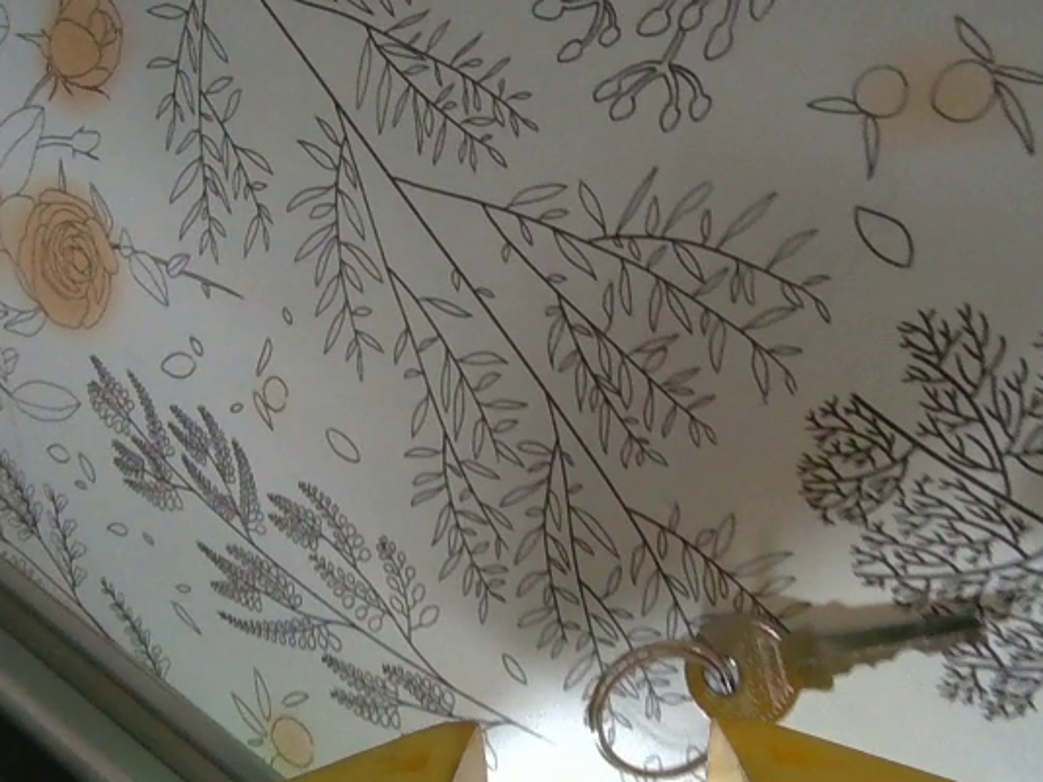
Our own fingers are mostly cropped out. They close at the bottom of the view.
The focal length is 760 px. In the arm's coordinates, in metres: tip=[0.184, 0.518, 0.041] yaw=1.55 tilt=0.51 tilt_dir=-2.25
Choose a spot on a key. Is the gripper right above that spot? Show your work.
Key: at (817, 648)
Spot straight below the gripper: (659, 684)
Error right in the image ≈ 0.023 m
Error up in the image ≈ 0.008 m
Image right, in the arm's axes = (cos(yaw), sin(yaw)) = (cos(1.55), sin(1.55)) = (0.021, 1.000)
Image up, in the arm's axes = (-sin(yaw), cos(yaw)) = (-1.000, 0.021)
Move = error right × image right + error up × image up = 0.023 × (0.021, 1.000) + 0.008 × (-1.000, 0.021) = (-0.008, 0.023) m
Target = tip + move = (0.184, 0.518) + (-0.008, 0.023) = (0.176, 0.541) m
Length of the move = √((-0.008)² + 0.023²) = 0.024 m
Lined up (within 0.02 m)? 0.024 ≥ 0.02, so no
